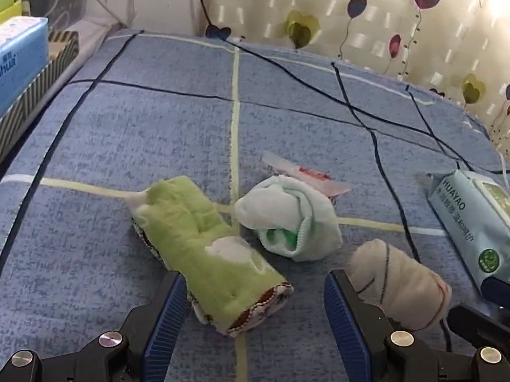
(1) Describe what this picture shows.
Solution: Three rolled or bundled pieces of cloth lie on a blue fabric surface with yellowish lines, with dark cords running across it, packages at the sides and black gripper parts along the bottom edge.
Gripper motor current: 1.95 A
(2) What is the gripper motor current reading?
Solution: 1.95 A
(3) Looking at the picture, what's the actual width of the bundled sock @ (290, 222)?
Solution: 2.7 inches.
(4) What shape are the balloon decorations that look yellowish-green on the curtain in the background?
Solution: Heart-shaped
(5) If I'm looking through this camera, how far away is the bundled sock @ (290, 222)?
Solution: 7.9 inches.
